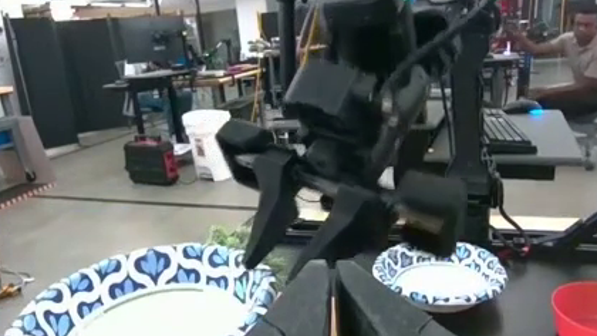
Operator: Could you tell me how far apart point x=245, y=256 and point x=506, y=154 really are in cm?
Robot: Approx. 101.2cm
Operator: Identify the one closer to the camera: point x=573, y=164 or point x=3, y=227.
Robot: Point x=573, y=164
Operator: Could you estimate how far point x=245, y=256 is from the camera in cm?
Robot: Approx. 30.4cm
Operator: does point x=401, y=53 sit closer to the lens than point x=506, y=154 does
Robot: Yes
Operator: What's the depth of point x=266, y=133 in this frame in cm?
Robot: Approx. 34.3cm
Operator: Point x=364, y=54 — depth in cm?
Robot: Approx. 32.6cm
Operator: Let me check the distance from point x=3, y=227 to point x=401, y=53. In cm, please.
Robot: Approx. 420.0cm
